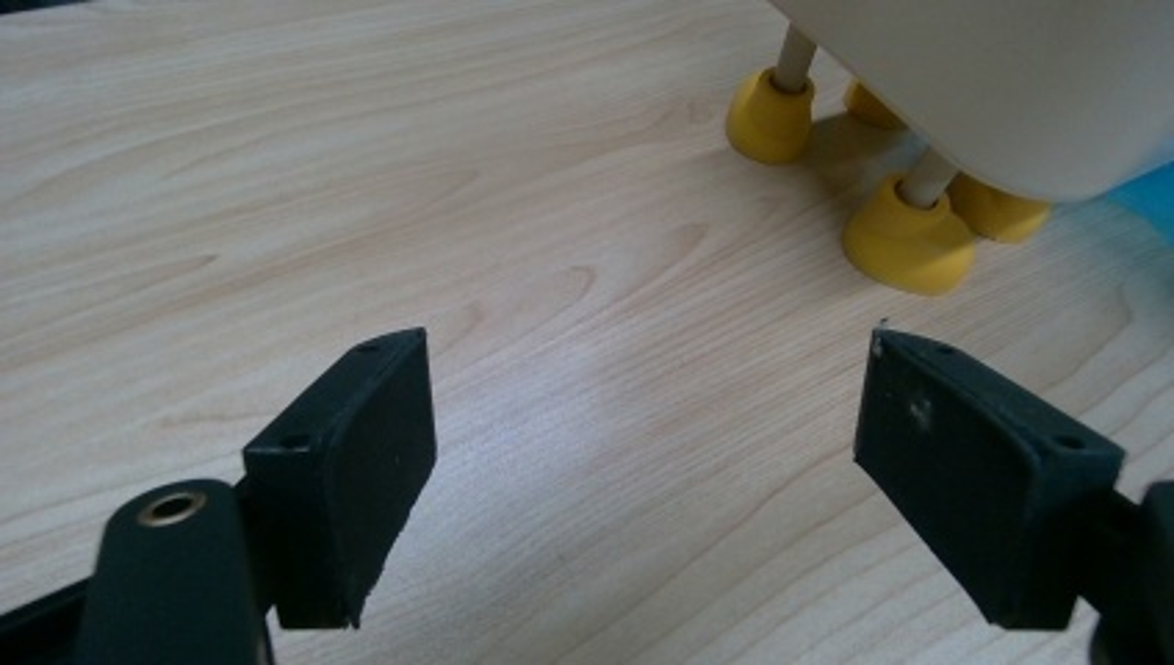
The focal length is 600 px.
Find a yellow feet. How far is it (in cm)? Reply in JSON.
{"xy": [768, 120], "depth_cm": 24.4}
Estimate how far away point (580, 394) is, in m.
0.190
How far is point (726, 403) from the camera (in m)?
0.192
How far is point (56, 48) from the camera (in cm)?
25.8
